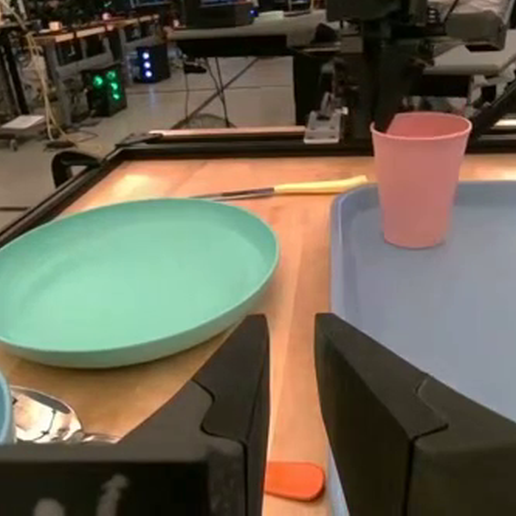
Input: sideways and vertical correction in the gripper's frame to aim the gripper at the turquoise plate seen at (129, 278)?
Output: Left 11.6 cm, then down 13.7 cm
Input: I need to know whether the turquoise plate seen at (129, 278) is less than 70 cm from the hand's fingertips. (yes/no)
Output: Yes
